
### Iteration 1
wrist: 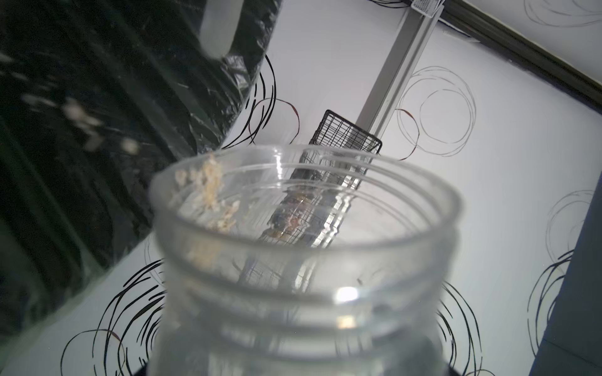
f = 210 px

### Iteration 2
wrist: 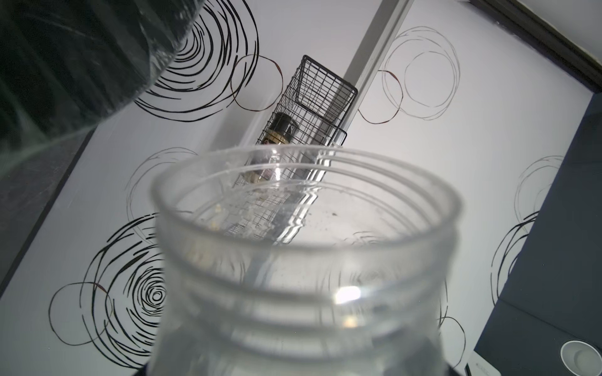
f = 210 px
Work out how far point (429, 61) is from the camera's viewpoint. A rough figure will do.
503mm
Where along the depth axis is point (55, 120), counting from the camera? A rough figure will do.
94mm
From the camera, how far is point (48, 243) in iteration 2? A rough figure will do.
416mm
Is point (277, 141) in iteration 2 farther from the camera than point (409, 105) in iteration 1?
no
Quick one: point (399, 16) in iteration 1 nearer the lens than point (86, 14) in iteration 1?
no
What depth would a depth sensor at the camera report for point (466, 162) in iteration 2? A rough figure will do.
506mm
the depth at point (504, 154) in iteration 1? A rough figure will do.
499mm
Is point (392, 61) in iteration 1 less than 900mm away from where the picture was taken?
yes
